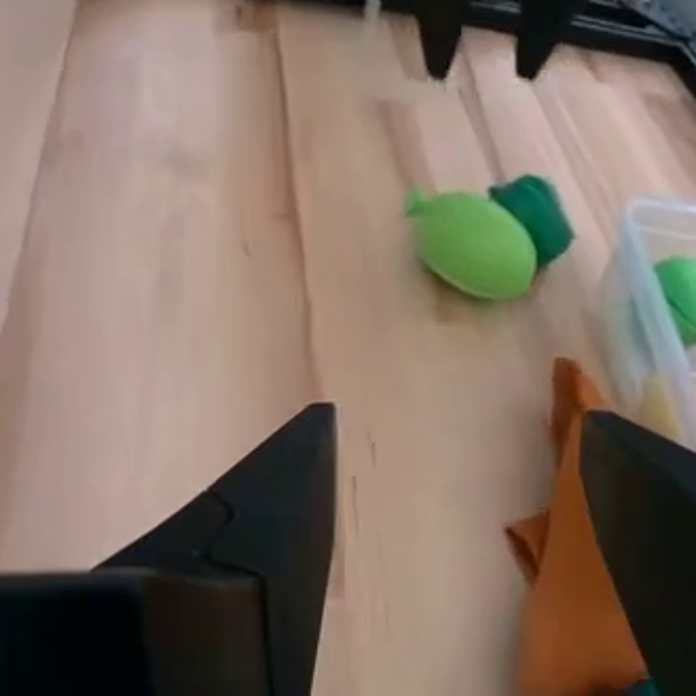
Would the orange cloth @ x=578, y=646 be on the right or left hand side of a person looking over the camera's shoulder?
Right

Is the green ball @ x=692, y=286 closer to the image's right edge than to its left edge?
Yes

